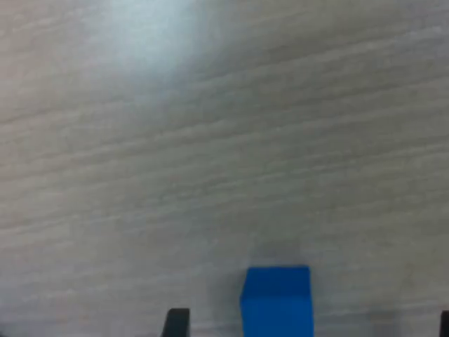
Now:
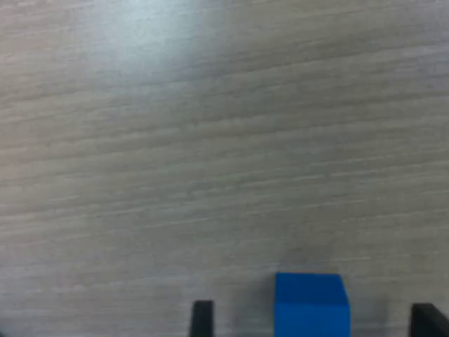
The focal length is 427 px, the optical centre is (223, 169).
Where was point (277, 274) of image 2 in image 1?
[249, 269]
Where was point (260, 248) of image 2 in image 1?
[232, 246]
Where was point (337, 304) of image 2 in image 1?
[298, 296]
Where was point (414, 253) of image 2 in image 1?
[380, 242]
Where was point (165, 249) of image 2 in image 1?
[144, 252]
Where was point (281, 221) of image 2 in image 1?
[250, 219]
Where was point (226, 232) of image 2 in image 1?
[199, 232]
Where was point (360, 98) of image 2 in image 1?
[313, 96]
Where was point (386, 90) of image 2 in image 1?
[337, 86]
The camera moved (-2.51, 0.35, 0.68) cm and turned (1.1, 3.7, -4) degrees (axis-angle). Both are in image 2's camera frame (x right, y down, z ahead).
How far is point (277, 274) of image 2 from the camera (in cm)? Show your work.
Match in image 1: (249, 269)
Lens distortion: small
With the camera's turn undone = (249, 269) rotated by (-1.1, -3.7, 4) degrees = (214, 278)
Parallax in x = 214 - 277 = -63 px
Pixels from centre = 214 - 223 = -9 px
Depth = (focal length * move right - pixels from centre * move ahead) / parallax = (427 * (-2.51) - (-9) * 0.68) / (-63) = (-1071.77 - (-6.12)) / (-63) = -1065.65 / (-63) = 16.9 cm
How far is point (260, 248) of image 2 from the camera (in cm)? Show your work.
Match in image 1: (232, 246)
Lens distortion: small
With the camera's turn undone = (232, 246) rotated by (-1.1, -3.7, 4) degrees = (199, 254)
Parallax in x = 199 - 260 = -61 px
Pixels from centre = 199 - 223 = -24 px
Depth = (focal length * move right - pixels from centre * move ahead) / parallax = (427 * (-2.51) - (-24) * 0.68) / (-61) = (-1071.77 - (-16.32)) / (-61) = -1055.45 / (-61) = 17.3 cm
